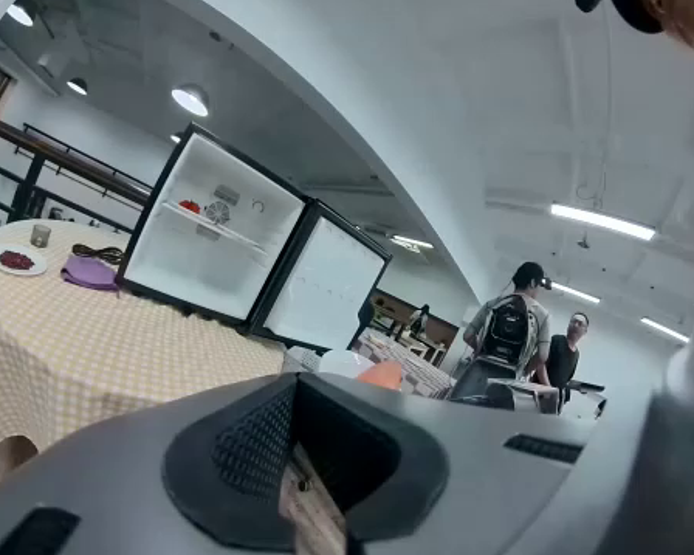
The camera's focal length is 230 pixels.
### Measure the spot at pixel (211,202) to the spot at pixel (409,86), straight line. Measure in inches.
80.6 in.

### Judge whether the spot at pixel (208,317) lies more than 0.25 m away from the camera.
Yep.

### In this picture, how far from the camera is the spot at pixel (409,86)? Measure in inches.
66.5 in.

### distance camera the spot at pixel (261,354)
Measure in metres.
0.568 m.

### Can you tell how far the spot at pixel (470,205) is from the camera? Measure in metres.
3.125 m.

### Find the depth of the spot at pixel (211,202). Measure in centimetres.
62.8 cm.

